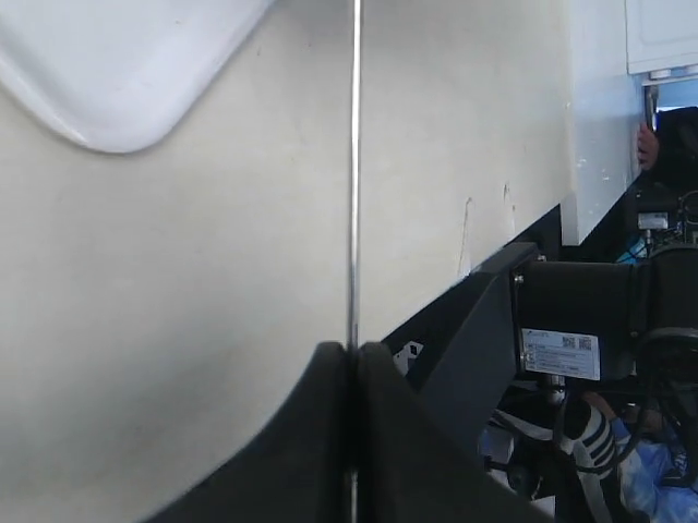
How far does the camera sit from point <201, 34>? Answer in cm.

around 20.7 centimetres

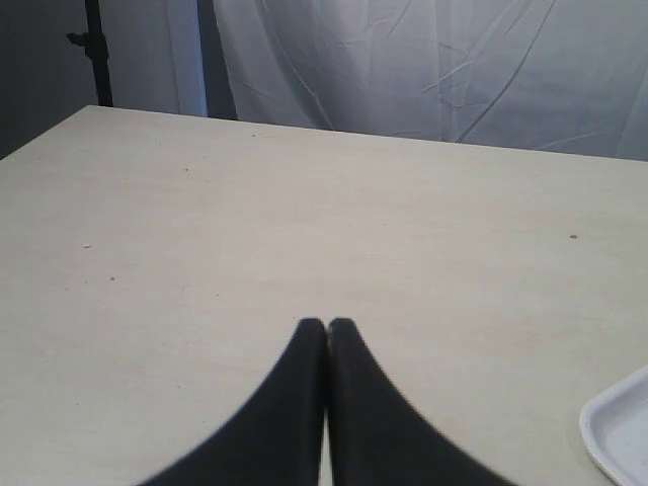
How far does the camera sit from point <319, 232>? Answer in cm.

around 47.1 centimetres

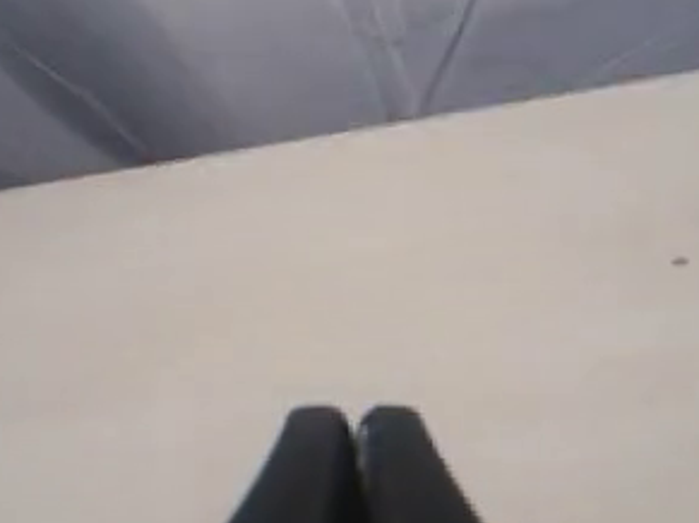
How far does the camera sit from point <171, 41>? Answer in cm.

around 84.3 centimetres

